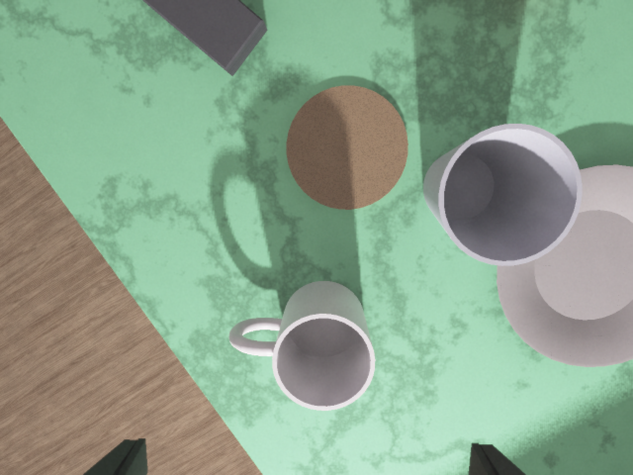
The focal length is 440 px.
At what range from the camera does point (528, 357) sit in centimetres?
38.4

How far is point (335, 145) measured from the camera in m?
0.35

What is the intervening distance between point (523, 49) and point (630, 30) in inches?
3.18

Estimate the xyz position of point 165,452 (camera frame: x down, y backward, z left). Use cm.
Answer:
(69.4, -143.3, 48.7)

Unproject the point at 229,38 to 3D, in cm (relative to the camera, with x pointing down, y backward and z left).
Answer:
(-14.4, -32.0, 6.2)

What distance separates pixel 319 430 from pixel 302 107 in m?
0.28

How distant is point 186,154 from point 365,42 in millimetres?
167

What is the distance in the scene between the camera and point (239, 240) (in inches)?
14.62

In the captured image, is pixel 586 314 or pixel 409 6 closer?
pixel 409 6

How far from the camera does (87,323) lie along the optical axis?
1.36 m

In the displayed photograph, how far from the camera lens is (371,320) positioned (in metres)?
0.38

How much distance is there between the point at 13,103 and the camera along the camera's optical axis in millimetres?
356

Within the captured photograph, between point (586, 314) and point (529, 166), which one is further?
point (586, 314)

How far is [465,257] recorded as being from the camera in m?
0.37

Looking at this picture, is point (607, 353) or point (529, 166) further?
point (607, 353)

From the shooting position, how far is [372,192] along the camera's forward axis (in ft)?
1.18

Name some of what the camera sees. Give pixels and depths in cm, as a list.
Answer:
- mug (316, 346): 38.2 cm
- plate (581, 280): 36.7 cm
- cup (505, 194): 33.8 cm
- coaster (347, 147): 35.3 cm
- block (215, 28): 31.9 cm

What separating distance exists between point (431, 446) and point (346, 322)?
0.19 meters
